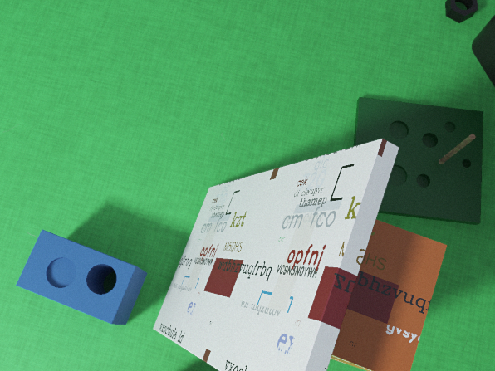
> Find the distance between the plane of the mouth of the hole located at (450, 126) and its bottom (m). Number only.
0.004
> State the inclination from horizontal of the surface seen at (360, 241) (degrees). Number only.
22
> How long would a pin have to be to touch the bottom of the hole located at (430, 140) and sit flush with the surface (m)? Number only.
0.008
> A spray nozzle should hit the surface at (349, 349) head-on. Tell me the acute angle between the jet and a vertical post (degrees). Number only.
0
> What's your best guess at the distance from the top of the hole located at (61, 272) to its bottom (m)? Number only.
0.004
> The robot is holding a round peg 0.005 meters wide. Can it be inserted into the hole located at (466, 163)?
yes
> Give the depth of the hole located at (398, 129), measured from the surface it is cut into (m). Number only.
0.005
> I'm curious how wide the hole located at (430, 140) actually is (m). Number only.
0.014
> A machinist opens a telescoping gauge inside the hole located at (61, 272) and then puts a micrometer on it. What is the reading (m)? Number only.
0.024
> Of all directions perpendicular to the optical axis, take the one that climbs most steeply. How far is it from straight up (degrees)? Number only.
76
